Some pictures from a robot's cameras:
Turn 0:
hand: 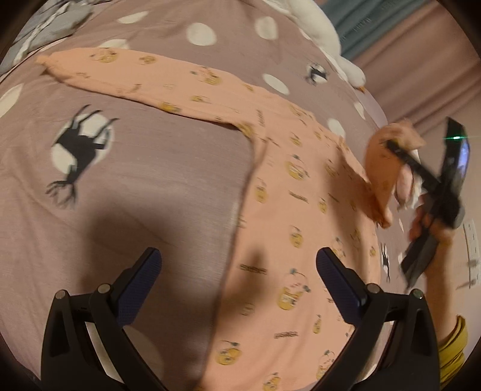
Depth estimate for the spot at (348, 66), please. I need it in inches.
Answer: The distance from the camera to the spot at (348, 66) is 24.7 in.
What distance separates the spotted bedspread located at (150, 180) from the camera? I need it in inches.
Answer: The spotted bedspread located at (150, 180) is at a depth of 5.9 in.
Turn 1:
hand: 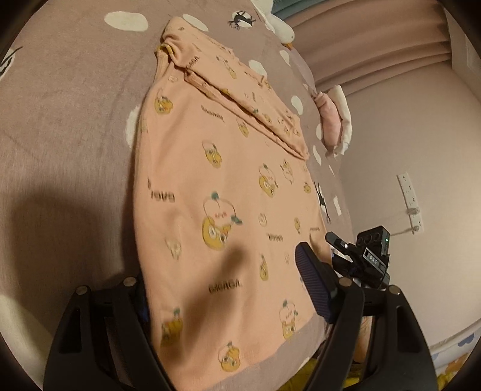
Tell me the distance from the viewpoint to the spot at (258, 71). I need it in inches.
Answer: In this image, the depth of the spot at (258, 71) is roughly 15.4 in.
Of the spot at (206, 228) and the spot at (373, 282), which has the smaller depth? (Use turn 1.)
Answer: Comparing the spot at (206, 228) and the spot at (373, 282), the smaller distance from the camera belongs to the spot at (206, 228).
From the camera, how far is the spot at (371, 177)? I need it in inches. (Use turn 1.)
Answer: Seen from the camera, the spot at (371, 177) lies at a depth of 42.6 in.
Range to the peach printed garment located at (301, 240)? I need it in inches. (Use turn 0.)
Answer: The camera sees the peach printed garment located at (301, 240) at a depth of 8.2 in.
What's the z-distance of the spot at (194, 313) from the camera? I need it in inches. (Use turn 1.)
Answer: The image puts the spot at (194, 313) at a depth of 3.9 in.
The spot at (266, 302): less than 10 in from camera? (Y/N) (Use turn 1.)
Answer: Y
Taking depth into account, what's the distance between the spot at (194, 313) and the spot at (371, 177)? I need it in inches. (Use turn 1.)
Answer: The Euclidean distance from the spot at (194, 313) to the spot at (371, 177) measures 55.0 in.
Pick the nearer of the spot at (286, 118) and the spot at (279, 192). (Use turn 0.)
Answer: Comparing the spot at (286, 118) and the spot at (279, 192), the smaller distance from the camera belongs to the spot at (279, 192).
